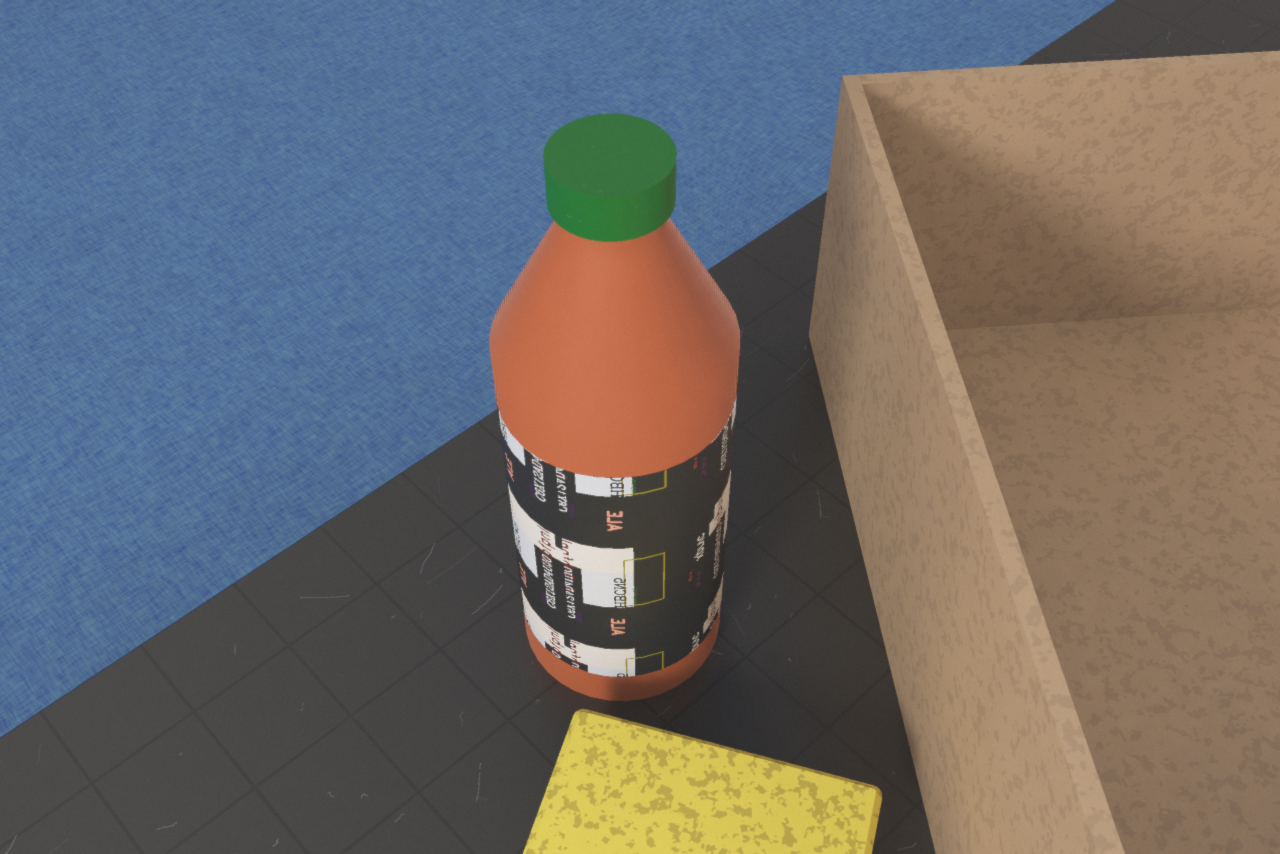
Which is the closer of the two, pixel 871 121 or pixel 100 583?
pixel 871 121

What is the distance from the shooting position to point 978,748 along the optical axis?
0.335 m

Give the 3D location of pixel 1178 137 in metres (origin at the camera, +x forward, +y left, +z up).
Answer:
(0.458, -0.187, 0.100)

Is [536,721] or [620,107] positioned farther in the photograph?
[620,107]

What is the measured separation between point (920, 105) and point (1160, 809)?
0.763 feet

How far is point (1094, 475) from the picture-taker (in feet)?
1.550

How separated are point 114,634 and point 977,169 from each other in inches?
39.18

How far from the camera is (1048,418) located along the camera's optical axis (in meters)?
0.490

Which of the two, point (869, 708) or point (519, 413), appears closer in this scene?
point (519, 413)

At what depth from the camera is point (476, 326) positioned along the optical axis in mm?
1466

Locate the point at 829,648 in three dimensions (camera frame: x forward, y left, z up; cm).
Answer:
(43.0, -6.2, -7.2)

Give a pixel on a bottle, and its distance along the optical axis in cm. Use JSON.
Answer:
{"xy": [617, 419], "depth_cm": 31.7}

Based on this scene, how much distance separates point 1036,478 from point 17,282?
136.3 cm

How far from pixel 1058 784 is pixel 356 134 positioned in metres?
1.554

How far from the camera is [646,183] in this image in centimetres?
28.9

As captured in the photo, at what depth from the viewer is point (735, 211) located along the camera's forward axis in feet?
5.224

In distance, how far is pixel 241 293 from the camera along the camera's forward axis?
1502 millimetres

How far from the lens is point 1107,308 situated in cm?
52.0
